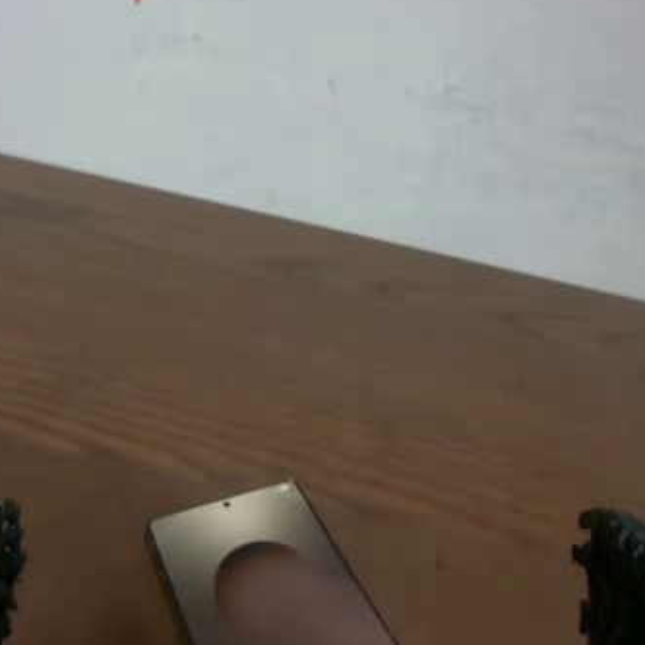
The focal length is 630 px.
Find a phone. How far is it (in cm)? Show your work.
Pixel: (276, 611)
Edge pixels: (181, 626), (350, 570)
Size in pixels = sqrt((350 - 181)**2 + (626 - 570)**2) = 178 px
True size ~ 7.6 cm
Distance = focal length * true size / size in pixels = 630 * 7.6 / 178 = 26.9 cm
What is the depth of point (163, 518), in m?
0.283
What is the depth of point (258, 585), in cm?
26.5
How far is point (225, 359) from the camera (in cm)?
40.7
